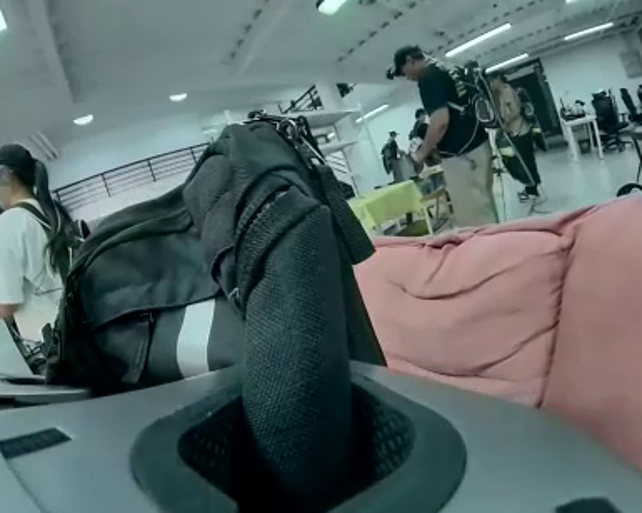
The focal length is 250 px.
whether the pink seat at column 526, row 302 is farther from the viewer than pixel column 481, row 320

no

